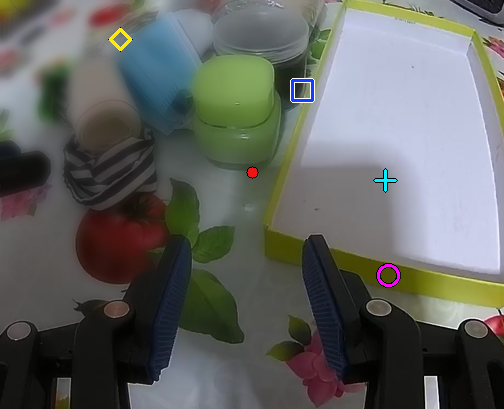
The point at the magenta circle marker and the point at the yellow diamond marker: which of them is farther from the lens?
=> The point at the yellow diamond marker.
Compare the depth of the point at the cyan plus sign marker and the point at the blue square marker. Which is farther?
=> The point at the blue square marker.
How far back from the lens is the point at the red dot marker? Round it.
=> Roughly 22cm.
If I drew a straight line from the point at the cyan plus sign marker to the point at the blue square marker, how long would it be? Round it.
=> Roughly 10cm.
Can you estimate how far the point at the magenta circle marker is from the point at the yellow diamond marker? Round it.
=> Roughly 28cm.
